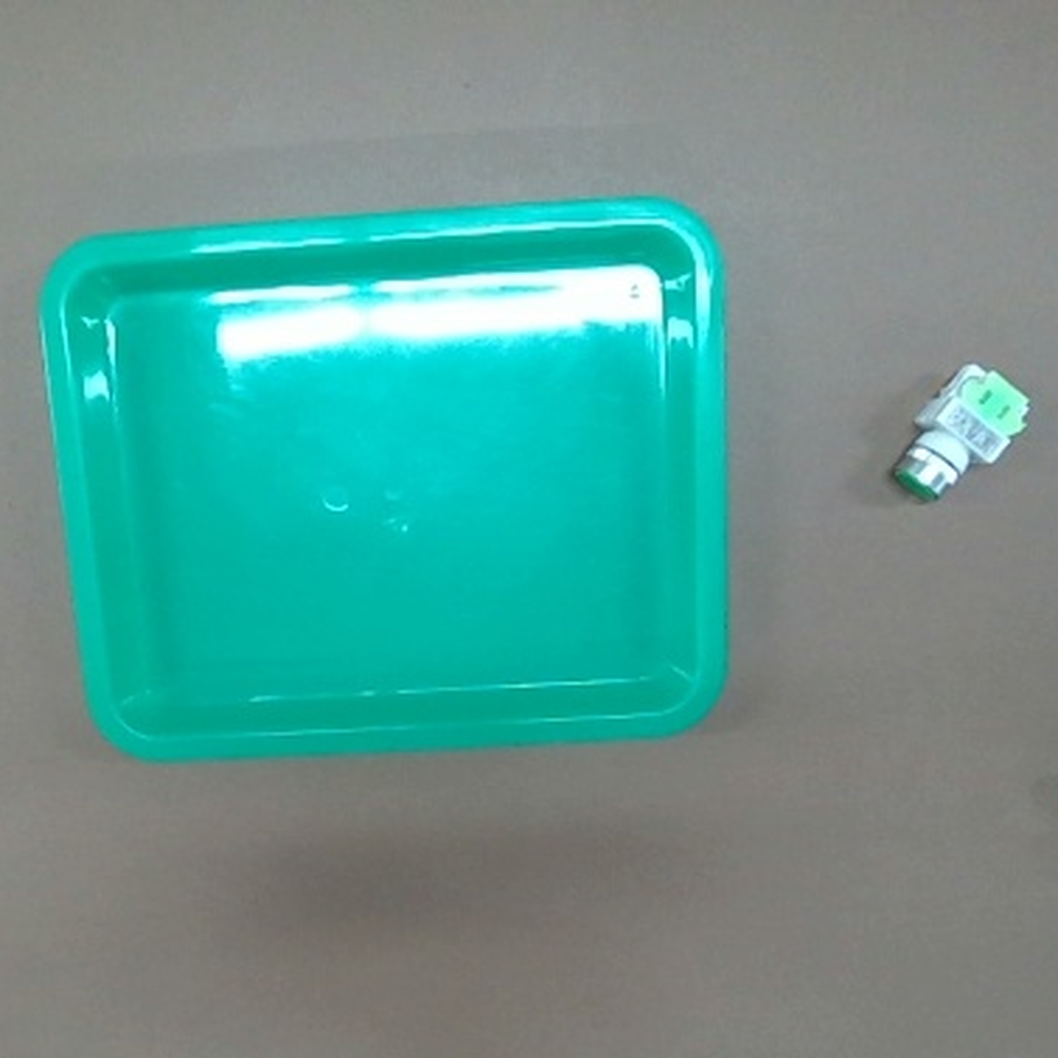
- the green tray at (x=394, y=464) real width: 32.9 cm.
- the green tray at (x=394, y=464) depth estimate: 56.7 cm.
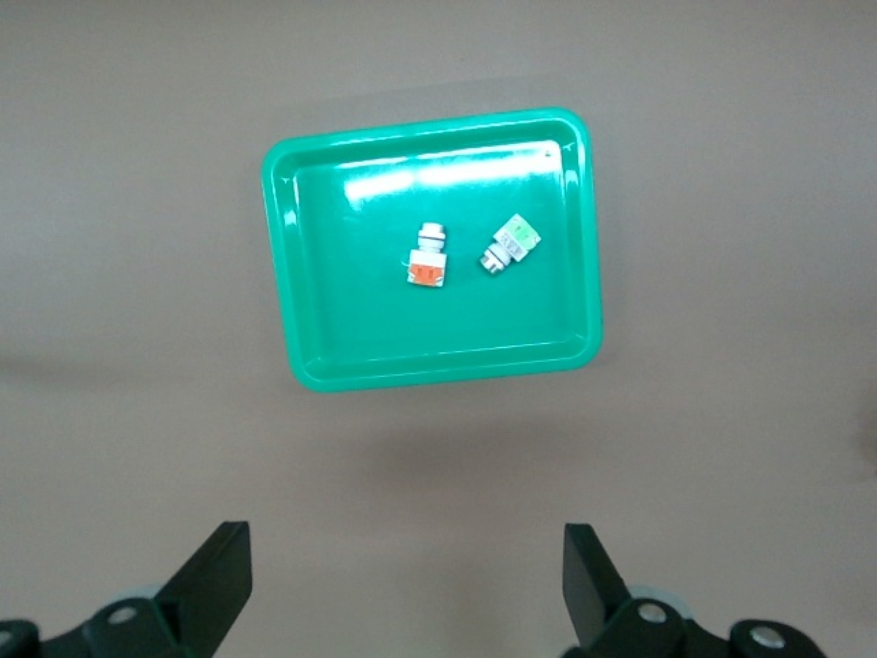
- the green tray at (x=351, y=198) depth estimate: 56.5 cm.
